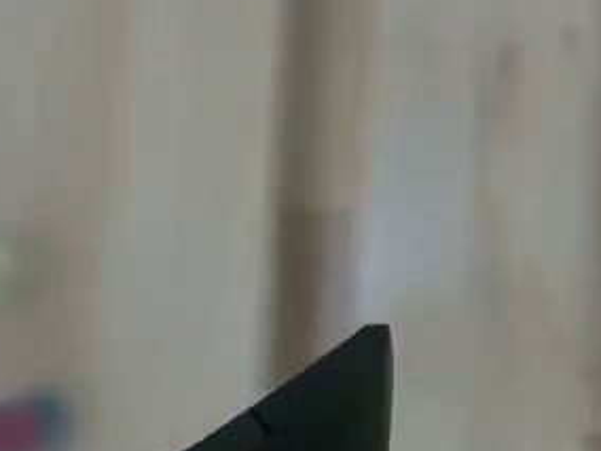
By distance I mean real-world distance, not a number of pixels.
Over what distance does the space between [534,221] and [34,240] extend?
18.1 cm

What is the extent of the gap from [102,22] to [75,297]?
0.095 metres

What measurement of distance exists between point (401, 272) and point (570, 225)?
0.230ft

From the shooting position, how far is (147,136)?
0.250 meters

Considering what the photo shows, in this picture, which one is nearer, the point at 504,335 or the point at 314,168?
the point at 504,335

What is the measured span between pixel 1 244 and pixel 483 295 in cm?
17.3

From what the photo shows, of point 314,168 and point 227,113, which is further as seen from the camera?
point 314,168

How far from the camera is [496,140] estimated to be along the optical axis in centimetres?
26.7

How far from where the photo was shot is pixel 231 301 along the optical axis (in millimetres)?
240

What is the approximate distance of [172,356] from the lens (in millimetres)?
243

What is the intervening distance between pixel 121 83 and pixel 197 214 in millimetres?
53

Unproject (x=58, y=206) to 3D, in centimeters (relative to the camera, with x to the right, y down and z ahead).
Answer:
(-8.0, -0.6, 25.5)

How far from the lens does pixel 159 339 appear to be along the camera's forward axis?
0.801 feet

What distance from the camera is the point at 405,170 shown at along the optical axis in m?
0.275

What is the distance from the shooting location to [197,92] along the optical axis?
248 millimetres

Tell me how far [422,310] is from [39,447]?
13.9 cm

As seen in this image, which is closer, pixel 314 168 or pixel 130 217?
pixel 130 217

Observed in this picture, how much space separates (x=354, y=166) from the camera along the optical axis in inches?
11.01

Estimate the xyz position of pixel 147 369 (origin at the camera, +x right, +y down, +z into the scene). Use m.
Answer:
(-0.050, 0.048, 0.244)

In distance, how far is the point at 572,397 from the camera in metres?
0.253

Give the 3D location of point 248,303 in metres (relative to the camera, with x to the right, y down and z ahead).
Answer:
(-0.016, 0.026, 0.238)
